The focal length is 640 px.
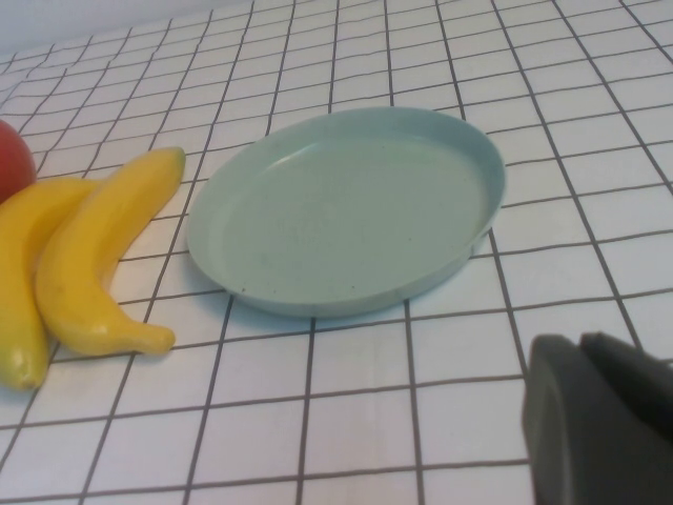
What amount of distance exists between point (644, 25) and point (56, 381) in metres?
0.505

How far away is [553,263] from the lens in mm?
339

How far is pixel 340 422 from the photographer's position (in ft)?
0.958

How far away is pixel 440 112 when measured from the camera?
483 millimetres

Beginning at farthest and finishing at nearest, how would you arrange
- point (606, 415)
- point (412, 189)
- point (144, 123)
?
point (144, 123) > point (412, 189) > point (606, 415)

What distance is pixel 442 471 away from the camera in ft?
0.863

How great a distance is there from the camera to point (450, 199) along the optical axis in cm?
39.4

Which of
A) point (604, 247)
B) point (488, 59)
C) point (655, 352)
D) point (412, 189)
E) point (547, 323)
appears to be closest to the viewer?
point (655, 352)

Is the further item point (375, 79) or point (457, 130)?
point (375, 79)

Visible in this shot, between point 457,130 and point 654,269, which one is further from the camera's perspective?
point 457,130

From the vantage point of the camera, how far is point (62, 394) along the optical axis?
344 mm

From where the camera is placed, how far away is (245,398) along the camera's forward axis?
0.314 m

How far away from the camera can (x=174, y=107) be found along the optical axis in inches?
23.16

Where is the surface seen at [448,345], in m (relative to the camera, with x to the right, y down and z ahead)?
(0.056, 0.039, 0.312)

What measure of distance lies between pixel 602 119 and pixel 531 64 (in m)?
0.102

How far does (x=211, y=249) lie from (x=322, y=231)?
0.070 metres

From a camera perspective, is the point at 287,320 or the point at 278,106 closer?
the point at 287,320

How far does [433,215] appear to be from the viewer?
385mm

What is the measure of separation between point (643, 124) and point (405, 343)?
0.760ft

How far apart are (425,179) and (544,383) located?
12.69 inches

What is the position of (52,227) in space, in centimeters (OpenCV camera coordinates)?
(-18.0, -2.5, 41.1)

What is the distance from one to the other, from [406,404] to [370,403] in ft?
0.055

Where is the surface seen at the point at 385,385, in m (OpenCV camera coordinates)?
(0.024, 0.057, 0.302)
